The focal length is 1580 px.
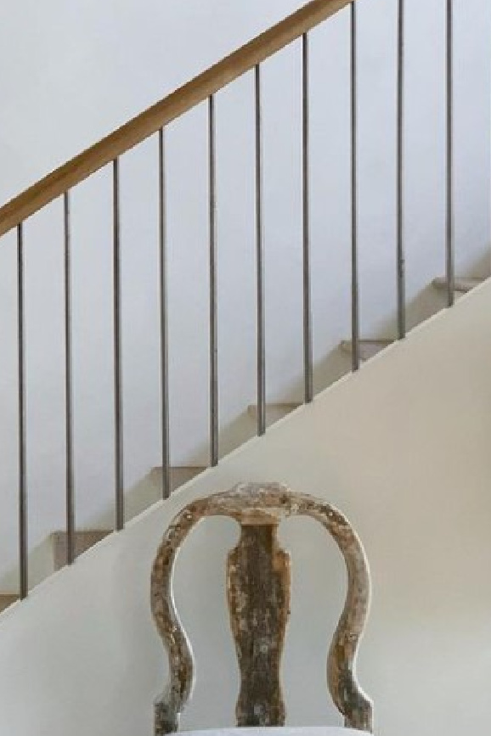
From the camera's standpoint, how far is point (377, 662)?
3.35 m

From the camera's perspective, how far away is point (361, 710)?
10.3ft

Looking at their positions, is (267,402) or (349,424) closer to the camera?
(349,424)

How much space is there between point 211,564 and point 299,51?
170 centimetres

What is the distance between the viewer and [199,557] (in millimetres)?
3345

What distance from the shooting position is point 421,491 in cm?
336

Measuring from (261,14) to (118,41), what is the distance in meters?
0.41

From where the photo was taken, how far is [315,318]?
454 cm

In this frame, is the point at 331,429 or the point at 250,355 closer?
the point at 331,429

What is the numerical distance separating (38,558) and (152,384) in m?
0.58

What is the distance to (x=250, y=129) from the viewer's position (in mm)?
4479

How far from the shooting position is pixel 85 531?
3818 millimetres

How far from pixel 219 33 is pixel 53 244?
0.75 metres

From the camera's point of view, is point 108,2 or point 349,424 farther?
point 108,2

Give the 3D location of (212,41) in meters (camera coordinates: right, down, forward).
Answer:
(-0.09, -0.91, 4.46)

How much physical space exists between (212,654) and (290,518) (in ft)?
1.09

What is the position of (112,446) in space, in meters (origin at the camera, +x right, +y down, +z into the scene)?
(-0.38, 0.22, 4.49)

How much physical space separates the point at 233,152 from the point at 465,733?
186 centimetres

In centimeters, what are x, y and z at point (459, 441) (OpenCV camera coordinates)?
(46, 16, 335)

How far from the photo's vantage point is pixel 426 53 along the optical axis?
4.53 meters

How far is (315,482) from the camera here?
3.34 meters
